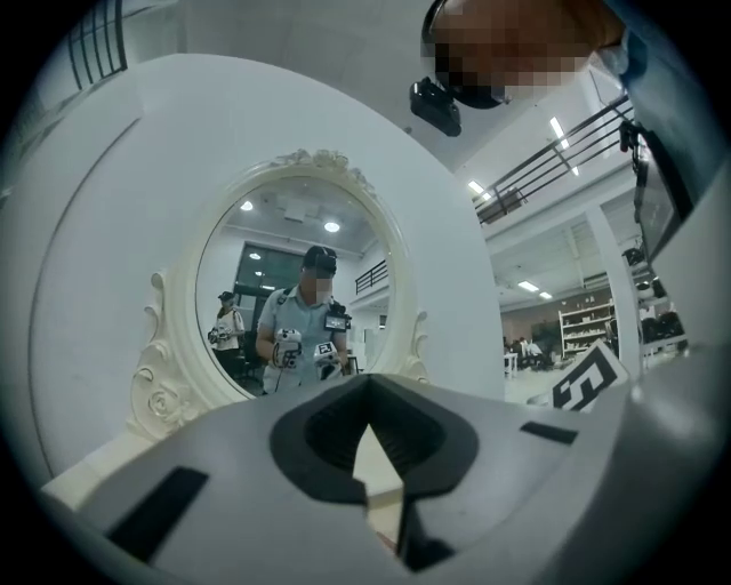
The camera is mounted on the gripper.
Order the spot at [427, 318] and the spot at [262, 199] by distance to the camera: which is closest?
The spot at [262, 199] is closest.
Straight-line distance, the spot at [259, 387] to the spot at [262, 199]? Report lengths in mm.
The distance is about 413 millimeters.
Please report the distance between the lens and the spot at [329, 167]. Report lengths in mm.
It's 407 millimeters away.
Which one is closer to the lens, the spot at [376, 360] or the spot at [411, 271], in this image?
The spot at [376, 360] is the nearer one.
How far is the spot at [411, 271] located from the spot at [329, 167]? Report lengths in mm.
About 367 millimeters apart.
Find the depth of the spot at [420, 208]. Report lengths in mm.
That's 593 millimeters.
